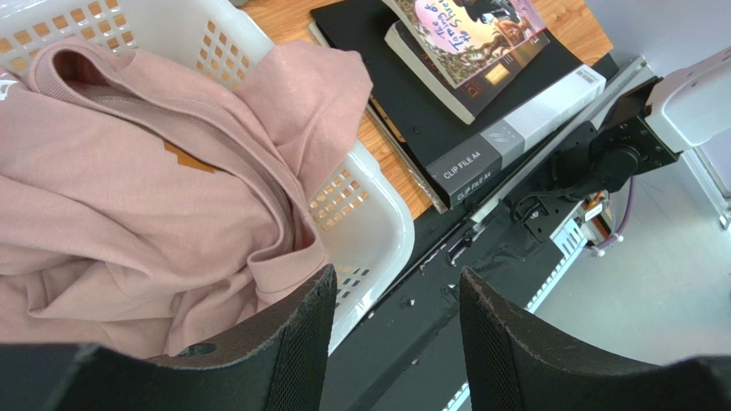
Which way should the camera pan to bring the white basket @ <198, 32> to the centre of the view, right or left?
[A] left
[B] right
[A]
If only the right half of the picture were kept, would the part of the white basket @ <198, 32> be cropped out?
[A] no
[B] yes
[B]
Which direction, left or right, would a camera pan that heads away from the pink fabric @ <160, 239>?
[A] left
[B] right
[B]
